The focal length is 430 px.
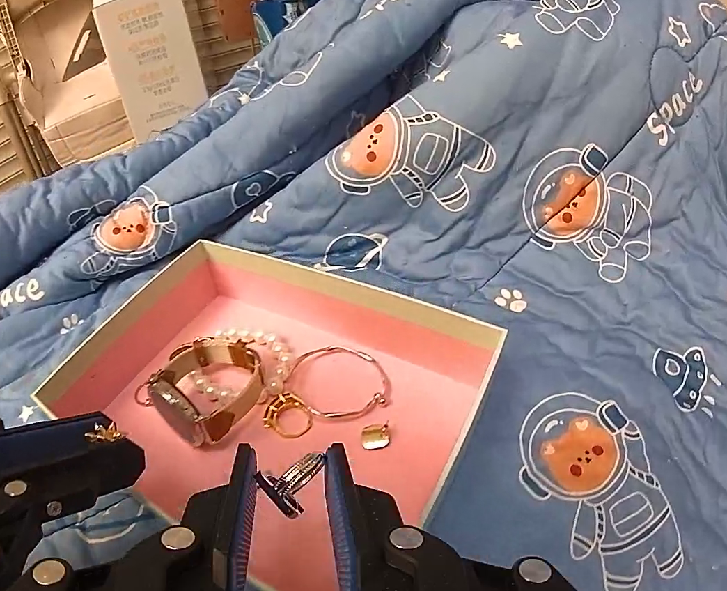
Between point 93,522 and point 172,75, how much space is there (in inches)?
20.47

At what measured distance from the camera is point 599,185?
25.9 centimetres

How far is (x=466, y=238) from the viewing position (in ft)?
0.964

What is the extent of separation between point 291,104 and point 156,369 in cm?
21.0

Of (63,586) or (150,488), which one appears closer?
(63,586)

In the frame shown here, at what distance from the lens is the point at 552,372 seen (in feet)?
0.770

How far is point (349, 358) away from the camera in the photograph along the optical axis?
0.813 ft

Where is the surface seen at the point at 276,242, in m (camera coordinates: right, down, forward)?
(-0.067, -0.042, 0.326)

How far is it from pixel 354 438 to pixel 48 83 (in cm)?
131.8

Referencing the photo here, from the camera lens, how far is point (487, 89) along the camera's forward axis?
0.244 metres

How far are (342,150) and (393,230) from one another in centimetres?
6.8

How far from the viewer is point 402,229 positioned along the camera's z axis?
1.010ft

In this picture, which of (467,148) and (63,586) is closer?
(63,586)

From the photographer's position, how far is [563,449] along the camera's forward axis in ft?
0.649

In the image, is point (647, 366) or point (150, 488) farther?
point (647, 366)

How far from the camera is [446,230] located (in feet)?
0.959

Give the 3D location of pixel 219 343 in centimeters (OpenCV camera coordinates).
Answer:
(-8.0, 2.6, 23.0)
